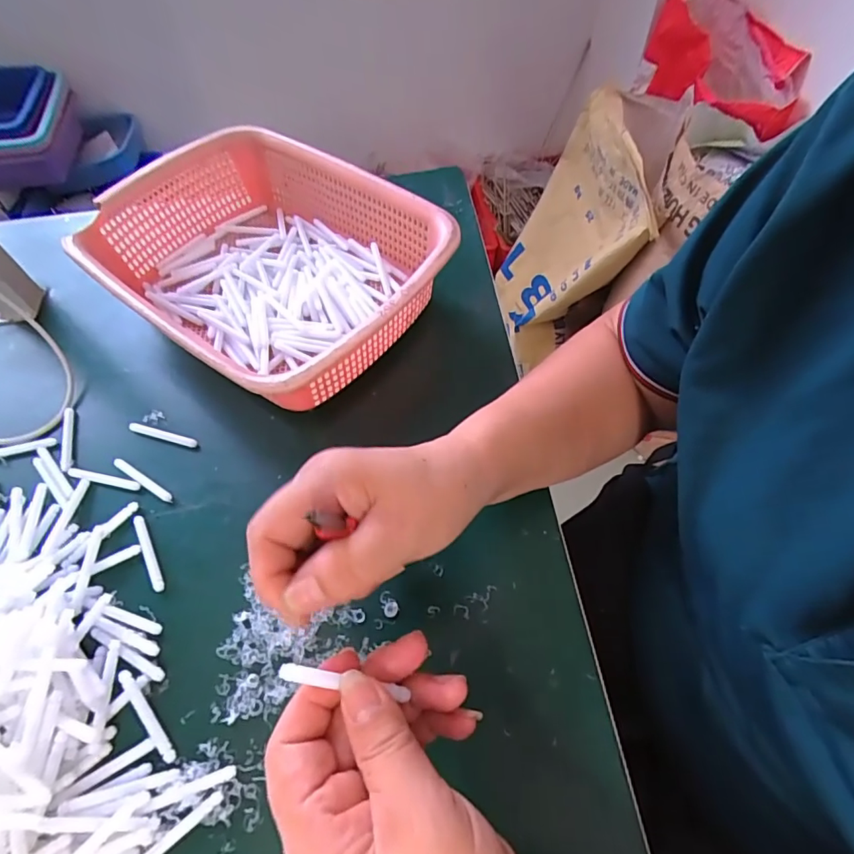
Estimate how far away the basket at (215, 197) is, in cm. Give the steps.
Edges: (144, 166), (400, 337)
True size ≈ 26.6 cm
Size in the image = √((400 - 144)² + (337 - 166)²) = 308 px
Focal length ≈ 490 px
Depth = focal length · true size / size in the image = 490 · 26.6 / 308 = 42.3 cm
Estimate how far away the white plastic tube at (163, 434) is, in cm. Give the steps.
Edges: (128, 426), (198, 445)
True size ≈ 5.7 cm
Size in the image = √((198 - 128)² + (445 - 426)²) = 73 px
Depth = focal length · true size / size in the image = 490 · 5.7 / 73 = 38.3 cm
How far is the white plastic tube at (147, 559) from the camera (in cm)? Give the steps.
Edges: (137, 515), (160, 593)
True size ≈ 5.6 cm
Size in the image = √((160 - 137)² + (593 - 515)²) = 81 px
Depth = focal length · true size / size in the image = 490 · 5.6 / 81 = 33.9 cm
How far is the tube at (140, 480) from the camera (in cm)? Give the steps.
Edges: (114, 459), (173, 502)
True size ≈ 5.4 cm
Size in the image = √((173 - 114)² + (502 - 459)²) = 73 px
Depth = focal length · true size / size in the image = 490 · 5.4 / 73 = 36.2 cm
